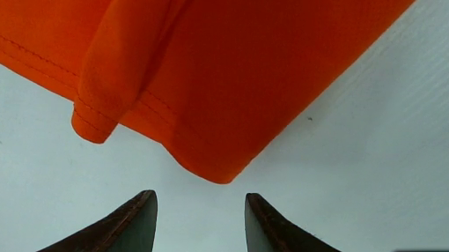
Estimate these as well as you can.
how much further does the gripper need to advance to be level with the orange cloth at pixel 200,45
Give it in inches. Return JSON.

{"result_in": 1.3}

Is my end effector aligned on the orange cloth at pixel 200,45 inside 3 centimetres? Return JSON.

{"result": false}

